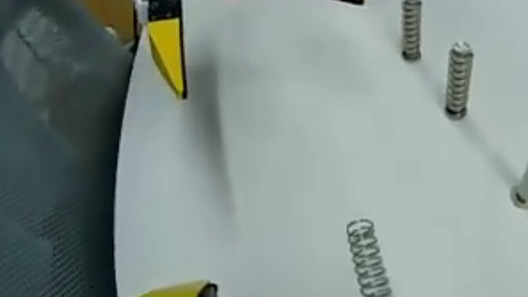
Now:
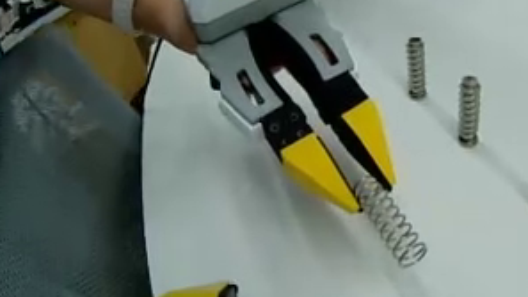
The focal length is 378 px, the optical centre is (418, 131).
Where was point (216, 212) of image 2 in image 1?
[185, 161]
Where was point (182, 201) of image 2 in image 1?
[156, 147]
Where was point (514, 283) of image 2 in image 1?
[476, 278]
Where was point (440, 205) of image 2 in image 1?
[412, 179]
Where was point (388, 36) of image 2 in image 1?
out of view
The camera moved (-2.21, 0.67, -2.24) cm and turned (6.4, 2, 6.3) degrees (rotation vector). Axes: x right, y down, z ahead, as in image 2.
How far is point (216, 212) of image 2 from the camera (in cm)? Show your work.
Match in image 1: (185, 161)
Lens distortion: too large to triangulate
Depth by eye ≈ 25.1 cm
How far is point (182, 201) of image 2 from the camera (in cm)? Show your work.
Match in image 1: (156, 147)
Lens distortion: too large to triangulate
Depth by eye ≈ 25.9 cm
